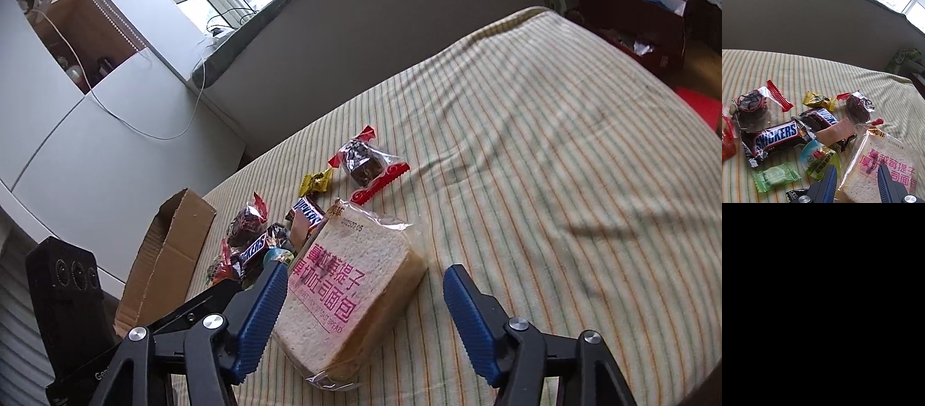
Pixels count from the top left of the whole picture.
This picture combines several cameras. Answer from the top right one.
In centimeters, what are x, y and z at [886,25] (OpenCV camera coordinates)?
(31.0, -42.7, 73.8)

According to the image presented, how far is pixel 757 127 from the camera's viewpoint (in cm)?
17.9

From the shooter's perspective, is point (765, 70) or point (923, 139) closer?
point (765, 70)

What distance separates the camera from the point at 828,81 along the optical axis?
0.298 metres

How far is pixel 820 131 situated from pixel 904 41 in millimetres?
902

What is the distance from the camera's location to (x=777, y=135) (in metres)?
0.161

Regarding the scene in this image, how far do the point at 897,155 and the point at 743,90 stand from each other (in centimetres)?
22.9

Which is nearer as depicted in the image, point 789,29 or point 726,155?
point 726,155

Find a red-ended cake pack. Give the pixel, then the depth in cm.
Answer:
(754, 107), 16.8 cm

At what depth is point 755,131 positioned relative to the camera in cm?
17.3

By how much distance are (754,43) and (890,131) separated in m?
0.687

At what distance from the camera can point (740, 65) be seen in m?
0.246

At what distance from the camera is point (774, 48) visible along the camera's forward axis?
0.710m

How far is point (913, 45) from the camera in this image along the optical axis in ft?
2.835

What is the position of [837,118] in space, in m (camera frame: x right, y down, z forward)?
(0.022, 0.026, 0.238)

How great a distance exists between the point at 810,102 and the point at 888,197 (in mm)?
184

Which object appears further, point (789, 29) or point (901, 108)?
point (789, 29)

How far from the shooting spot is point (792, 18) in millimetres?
627

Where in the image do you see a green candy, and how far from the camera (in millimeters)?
[775,176], 140 millimeters
